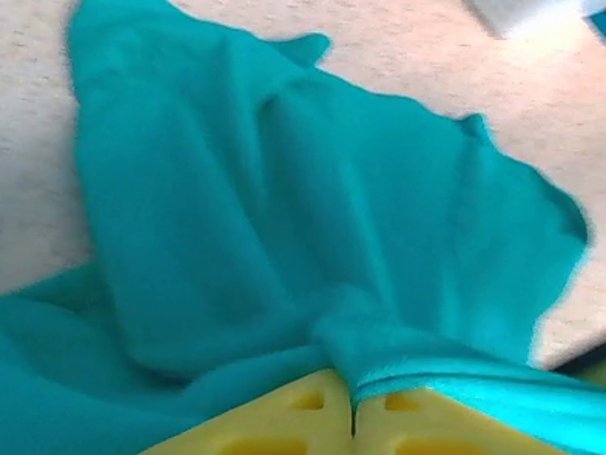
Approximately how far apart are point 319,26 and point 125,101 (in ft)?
0.562

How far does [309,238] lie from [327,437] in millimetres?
253

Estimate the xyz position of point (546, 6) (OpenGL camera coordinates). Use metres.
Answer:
(0.200, 0.181, -0.468)

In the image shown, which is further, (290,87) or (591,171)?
(591,171)

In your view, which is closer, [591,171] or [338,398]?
[338,398]

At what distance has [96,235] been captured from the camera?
0.991 feet

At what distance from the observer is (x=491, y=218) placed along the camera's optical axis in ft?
1.311

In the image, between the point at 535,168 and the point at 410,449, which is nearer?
the point at 410,449

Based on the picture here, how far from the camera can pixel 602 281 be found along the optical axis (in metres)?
0.436

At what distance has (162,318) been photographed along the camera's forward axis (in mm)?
282

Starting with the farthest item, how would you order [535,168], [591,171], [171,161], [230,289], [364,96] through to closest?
[591,171], [535,168], [364,96], [171,161], [230,289]

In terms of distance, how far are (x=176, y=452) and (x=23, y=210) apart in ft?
0.884

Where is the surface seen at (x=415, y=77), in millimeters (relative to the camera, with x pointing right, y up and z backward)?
(88, 117, -459)

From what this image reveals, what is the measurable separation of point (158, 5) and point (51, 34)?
69 mm

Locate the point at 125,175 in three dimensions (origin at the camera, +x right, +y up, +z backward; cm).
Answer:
(-9.2, 2.8, -32.0)

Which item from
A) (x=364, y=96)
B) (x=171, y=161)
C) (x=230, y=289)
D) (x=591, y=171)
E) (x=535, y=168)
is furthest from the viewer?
(x=591, y=171)

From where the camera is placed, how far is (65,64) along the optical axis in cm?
35.0

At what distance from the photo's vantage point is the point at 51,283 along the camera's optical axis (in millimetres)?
291

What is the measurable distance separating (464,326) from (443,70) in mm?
224

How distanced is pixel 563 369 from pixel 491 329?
0.240 m

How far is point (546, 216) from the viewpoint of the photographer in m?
0.427

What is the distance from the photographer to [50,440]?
204 millimetres

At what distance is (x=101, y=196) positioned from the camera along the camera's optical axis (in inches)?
12.27
